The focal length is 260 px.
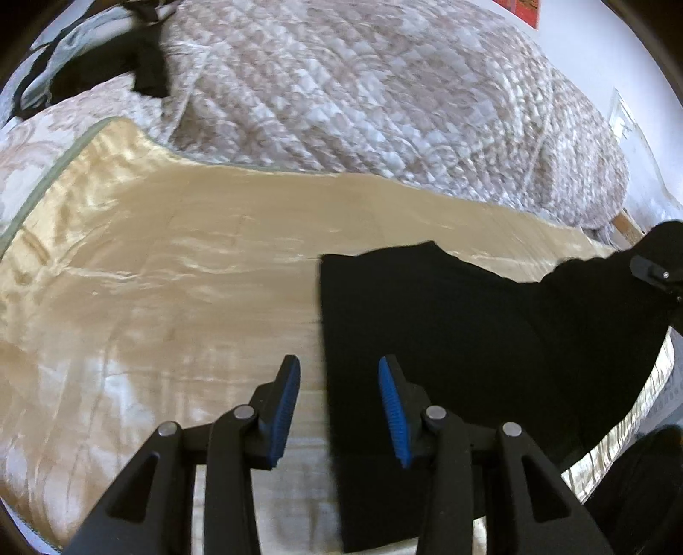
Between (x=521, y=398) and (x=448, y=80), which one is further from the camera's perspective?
(x=448, y=80)

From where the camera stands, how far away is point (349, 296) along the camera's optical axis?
194 mm

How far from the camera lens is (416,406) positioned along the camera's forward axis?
0.262 feet

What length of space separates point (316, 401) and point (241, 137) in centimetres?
46.2

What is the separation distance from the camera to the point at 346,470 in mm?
113

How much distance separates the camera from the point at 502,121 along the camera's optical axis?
0.38m

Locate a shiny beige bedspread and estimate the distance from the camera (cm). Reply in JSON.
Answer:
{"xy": [191, 277], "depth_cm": 18.3}

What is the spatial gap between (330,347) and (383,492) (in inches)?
3.67

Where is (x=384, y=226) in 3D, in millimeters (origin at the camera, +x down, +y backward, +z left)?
(-75, -286, -53)

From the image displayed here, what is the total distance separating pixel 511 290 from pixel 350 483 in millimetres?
203

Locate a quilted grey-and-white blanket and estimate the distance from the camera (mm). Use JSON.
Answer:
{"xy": [363, 94], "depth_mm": 385}

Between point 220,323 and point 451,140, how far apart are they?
1.723 ft

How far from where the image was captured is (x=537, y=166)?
46.3cm

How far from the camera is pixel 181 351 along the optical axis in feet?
0.46

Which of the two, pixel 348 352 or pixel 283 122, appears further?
pixel 283 122

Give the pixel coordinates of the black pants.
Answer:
(461, 341)

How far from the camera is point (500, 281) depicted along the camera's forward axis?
20.7 centimetres

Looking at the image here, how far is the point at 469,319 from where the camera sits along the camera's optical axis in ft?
0.60

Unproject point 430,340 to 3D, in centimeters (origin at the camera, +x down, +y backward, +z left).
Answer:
(3.2, -17.1, -6.3)
